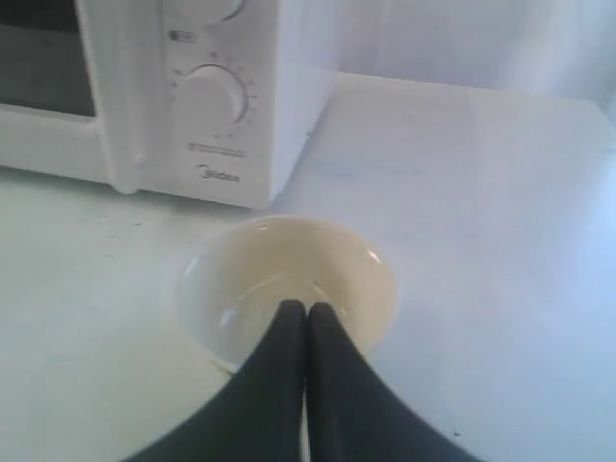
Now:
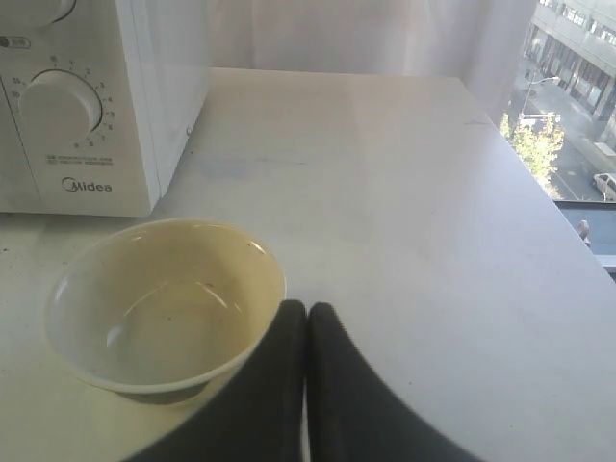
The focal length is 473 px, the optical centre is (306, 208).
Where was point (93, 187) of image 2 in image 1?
[224, 176]
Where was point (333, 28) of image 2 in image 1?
[463, 40]
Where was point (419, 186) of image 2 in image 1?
[542, 216]
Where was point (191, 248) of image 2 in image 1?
[307, 246]
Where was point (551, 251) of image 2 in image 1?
out of view
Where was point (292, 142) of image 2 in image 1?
[408, 153]
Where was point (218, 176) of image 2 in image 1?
[332, 178]
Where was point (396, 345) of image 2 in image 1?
[505, 380]
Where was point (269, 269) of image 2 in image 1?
[383, 279]
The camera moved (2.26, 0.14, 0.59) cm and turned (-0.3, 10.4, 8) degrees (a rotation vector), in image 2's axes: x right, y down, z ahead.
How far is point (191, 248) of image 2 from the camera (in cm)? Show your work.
Same point in image 1: (307, 246)
Lens distortion: small
Corrected for the turn = (307, 246) rotated by (0.3, -10.4, -8) degrees = (226, 250)
Disparity in x = 226 − 191 = 35 px
Pixels from centre = 226 − 306 = -80 px
Depth = (focal length × move right − pixels from centre × move ahead) ÷ disparity = (473 × 2.26 − (-80) × 0.59) ÷ 35 = (1068.98 − (-47.2)) ÷ 35 = 1116.18 ÷ 35 = 31.9 cm
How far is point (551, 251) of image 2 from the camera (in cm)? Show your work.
Same point in image 1: out of view, so can't triangulate
Depth by eye ≈ 38.5 cm
